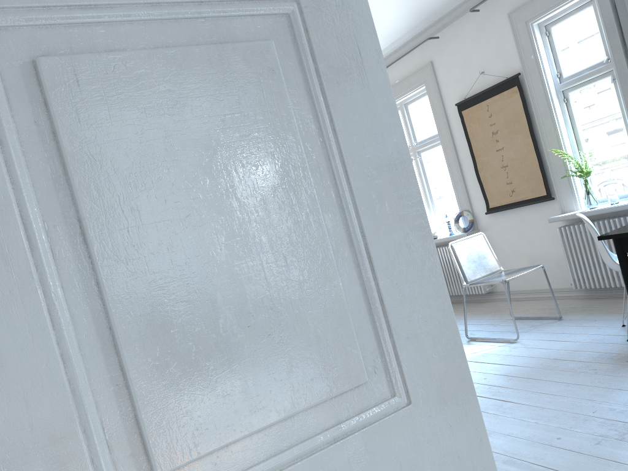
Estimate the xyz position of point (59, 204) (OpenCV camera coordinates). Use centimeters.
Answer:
(-28, -5, 60)

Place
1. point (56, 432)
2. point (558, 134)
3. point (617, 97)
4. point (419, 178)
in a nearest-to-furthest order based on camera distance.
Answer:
point (56, 432)
point (617, 97)
point (558, 134)
point (419, 178)

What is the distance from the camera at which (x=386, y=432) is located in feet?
2.50

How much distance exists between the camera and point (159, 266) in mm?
641

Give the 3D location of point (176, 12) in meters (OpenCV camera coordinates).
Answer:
(-0.17, -0.30, 0.69)

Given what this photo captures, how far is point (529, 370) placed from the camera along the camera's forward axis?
10.9 ft

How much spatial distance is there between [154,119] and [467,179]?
521 centimetres

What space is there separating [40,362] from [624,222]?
14.5 feet

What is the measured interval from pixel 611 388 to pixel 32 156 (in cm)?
294

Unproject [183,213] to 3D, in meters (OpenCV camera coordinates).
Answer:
(-0.16, -0.04, 0.66)

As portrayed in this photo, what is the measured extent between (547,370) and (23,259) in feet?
10.6

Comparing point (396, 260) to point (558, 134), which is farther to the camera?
point (558, 134)

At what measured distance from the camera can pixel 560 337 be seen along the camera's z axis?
3795mm

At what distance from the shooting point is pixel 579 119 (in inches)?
177

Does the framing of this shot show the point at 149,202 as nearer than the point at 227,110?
Yes

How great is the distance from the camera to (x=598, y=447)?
7.33 ft

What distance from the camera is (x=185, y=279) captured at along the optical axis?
654 mm

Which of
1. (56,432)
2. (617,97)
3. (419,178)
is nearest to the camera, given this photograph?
(56,432)

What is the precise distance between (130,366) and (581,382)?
290 cm

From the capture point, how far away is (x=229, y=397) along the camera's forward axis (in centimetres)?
66

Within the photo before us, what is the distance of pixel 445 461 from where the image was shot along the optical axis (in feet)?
2.64

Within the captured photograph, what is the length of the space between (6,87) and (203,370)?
39 centimetres

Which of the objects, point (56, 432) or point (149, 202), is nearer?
point (56, 432)
